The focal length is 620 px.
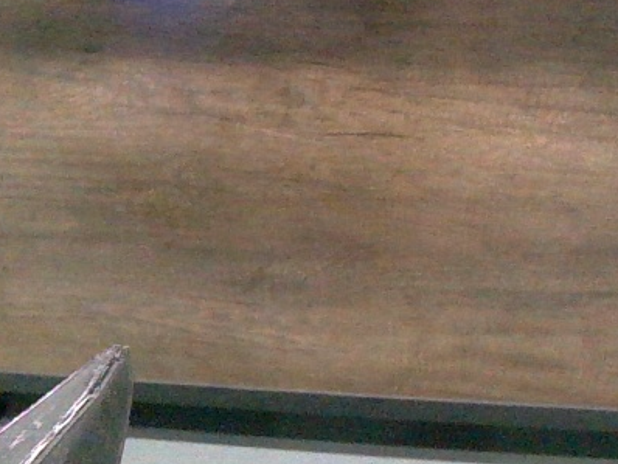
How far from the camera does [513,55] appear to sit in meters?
0.440

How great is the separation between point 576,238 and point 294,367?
0.299 metres

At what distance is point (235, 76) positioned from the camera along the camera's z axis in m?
0.471

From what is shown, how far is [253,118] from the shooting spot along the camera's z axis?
48.7 cm

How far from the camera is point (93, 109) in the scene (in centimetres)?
49.6

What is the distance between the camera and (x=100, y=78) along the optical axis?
0.483 m

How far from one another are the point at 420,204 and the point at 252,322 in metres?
0.204

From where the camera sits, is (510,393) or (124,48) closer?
(124,48)

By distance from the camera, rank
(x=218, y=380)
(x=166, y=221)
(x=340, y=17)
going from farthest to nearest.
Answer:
(x=218, y=380), (x=166, y=221), (x=340, y=17)

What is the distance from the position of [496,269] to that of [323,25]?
25.4 cm

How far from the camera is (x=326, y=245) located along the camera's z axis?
0.542 m

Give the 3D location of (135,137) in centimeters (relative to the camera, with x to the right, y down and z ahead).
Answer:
(-14.0, -7.7, 50.5)

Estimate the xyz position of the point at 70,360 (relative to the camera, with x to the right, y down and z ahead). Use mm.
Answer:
(-246, 133, 644)

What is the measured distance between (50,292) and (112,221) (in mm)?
112

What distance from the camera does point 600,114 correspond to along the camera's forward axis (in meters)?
0.454

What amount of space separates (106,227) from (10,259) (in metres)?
0.107

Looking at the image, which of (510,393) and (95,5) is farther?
(510,393)

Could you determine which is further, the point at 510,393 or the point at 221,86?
the point at 510,393

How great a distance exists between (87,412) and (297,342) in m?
0.532

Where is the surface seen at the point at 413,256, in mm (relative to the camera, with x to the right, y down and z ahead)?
(91, 22, 538)

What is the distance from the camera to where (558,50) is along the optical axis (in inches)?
17.11

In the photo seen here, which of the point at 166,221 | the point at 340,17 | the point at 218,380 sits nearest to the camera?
the point at 340,17

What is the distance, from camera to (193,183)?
52.2 cm
